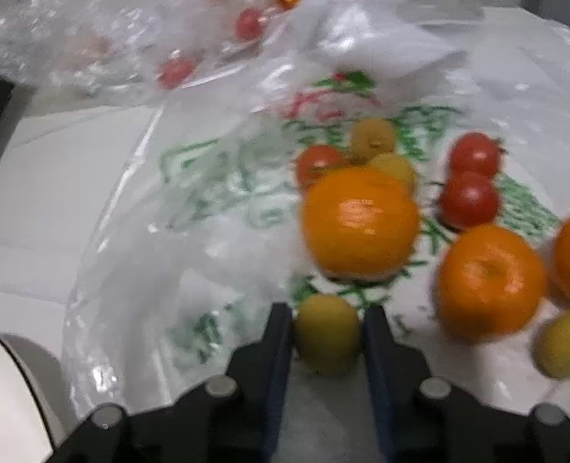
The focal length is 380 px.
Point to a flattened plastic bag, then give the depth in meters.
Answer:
(216, 170), 0.170 meters

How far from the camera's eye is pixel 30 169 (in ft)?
0.795

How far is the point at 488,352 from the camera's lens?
12.1cm

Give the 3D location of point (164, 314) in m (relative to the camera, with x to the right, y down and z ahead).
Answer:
(-0.051, 0.035, 0.150)

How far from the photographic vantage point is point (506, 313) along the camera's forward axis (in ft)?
0.339

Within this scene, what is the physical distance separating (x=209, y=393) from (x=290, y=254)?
0.090 meters

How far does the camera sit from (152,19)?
22.6cm

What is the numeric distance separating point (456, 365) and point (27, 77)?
1.190ft

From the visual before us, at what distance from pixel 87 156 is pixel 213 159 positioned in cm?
12.8

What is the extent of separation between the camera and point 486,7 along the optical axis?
339 mm

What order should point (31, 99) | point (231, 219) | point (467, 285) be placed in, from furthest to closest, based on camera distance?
point (31, 99)
point (231, 219)
point (467, 285)

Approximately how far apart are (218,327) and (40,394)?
0.249 ft

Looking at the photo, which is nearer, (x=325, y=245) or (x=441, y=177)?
(x=325, y=245)

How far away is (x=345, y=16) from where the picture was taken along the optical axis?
0.144 m

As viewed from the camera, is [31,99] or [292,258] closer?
[292,258]

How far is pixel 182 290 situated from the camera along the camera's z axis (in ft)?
0.512

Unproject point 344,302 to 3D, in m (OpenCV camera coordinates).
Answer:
(0.019, 0.023, 0.118)

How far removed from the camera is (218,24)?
25.0 cm
